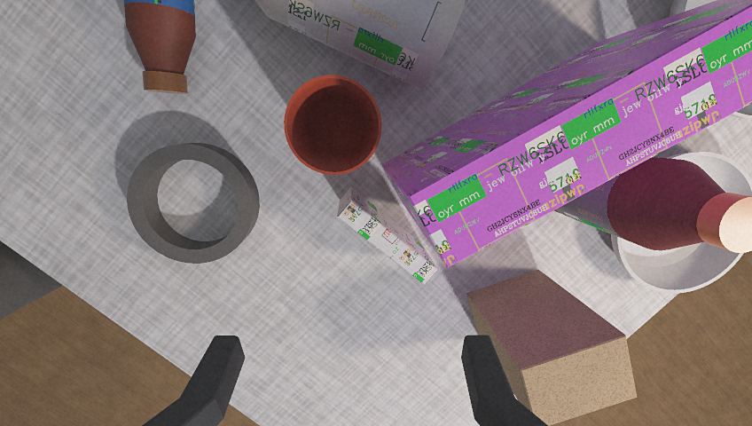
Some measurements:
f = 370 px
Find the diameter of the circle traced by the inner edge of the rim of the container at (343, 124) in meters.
0.055
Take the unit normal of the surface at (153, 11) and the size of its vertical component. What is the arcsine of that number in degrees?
77
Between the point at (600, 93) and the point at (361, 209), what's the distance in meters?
0.163
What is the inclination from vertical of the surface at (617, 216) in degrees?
0
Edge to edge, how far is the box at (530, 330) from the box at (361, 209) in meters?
0.067
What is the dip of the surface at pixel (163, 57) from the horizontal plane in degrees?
30
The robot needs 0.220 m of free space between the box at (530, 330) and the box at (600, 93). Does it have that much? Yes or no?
No
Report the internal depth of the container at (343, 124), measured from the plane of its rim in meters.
0.101
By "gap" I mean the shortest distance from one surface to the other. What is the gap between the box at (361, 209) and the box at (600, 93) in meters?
0.017
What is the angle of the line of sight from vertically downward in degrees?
13
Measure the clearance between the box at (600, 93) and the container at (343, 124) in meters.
0.020
